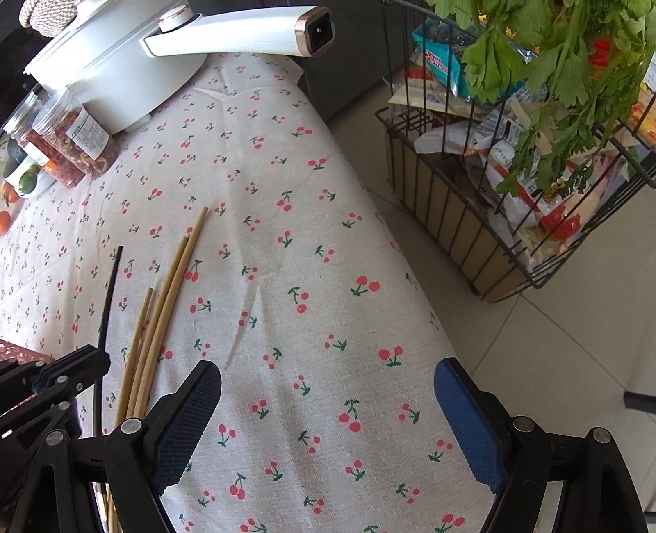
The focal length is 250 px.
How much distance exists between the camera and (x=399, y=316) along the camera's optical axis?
17.5cm

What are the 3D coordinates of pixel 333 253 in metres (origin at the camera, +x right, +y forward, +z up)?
(0.002, 0.197, 0.015)

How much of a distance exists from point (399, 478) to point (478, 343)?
387 mm

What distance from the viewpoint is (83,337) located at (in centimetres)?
20.8

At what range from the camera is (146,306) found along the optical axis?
0.21 metres

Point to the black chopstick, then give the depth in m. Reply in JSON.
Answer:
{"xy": [109, 295], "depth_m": 0.219}

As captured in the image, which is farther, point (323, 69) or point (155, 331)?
point (323, 69)

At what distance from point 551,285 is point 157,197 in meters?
0.65

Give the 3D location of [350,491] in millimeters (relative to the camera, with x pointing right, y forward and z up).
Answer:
(12, 139, -121)

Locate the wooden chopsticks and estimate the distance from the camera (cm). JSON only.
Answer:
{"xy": [164, 312], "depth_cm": 19.8}

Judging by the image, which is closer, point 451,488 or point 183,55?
point 451,488

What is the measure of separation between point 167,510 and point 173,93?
430mm

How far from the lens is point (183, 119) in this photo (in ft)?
0.94

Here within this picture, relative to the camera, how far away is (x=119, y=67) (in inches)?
8.24

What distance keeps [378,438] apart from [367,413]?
0.02 m

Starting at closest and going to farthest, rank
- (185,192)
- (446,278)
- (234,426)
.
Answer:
(234,426) → (185,192) → (446,278)

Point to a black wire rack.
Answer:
(492,205)

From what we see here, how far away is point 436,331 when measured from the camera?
0.577ft

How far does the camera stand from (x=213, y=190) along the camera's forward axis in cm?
23.8

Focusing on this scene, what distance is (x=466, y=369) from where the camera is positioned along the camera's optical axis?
0.45 m
